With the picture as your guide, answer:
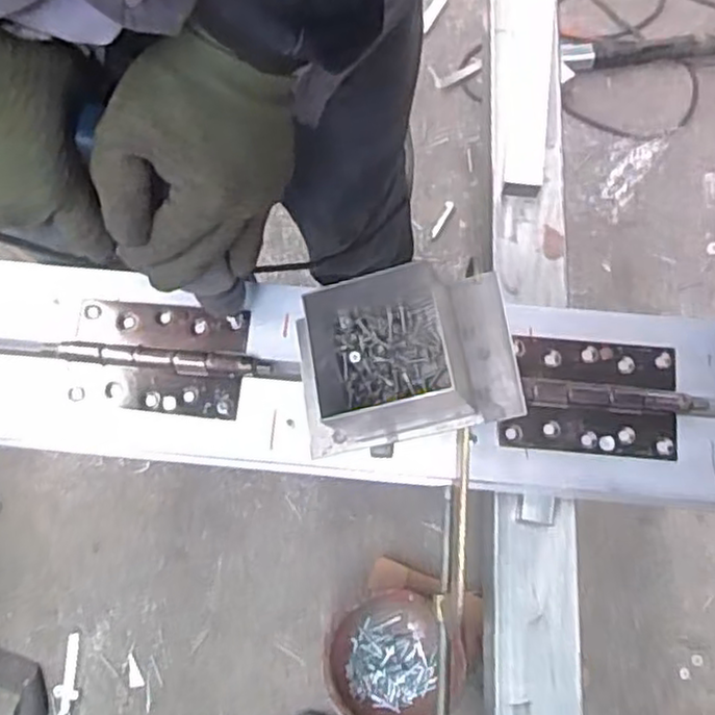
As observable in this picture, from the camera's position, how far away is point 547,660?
2.226ft

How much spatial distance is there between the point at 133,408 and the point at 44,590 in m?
0.708

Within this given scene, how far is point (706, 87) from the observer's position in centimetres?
138.3

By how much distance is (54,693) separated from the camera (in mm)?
1159

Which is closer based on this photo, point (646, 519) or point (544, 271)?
point (544, 271)

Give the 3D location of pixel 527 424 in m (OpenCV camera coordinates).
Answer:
(0.143, 0.056, 0.623)

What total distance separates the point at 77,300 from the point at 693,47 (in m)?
1.280

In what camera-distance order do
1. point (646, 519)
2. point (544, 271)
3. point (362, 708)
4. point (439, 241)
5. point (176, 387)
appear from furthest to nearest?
point (439, 241)
point (646, 519)
point (362, 708)
point (544, 271)
point (176, 387)

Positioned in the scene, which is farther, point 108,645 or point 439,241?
point 439,241

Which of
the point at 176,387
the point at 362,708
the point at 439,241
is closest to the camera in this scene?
the point at 176,387

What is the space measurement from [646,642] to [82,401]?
0.938m

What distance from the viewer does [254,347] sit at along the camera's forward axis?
25.73 inches

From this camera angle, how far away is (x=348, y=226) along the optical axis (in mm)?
734

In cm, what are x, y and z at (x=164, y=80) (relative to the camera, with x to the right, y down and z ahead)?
(-9.9, -14.3, 38.8)

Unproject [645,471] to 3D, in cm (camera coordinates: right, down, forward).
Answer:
(24.0, 9.5, 61.4)

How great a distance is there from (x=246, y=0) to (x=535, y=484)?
0.456 m

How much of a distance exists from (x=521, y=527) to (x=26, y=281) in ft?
1.669

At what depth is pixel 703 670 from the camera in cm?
113.1

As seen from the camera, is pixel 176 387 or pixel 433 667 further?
pixel 433 667

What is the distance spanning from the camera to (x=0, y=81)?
363 mm

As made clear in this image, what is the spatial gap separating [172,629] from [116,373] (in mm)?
676

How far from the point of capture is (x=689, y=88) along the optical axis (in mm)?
1382

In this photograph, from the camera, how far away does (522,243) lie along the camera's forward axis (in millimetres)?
771
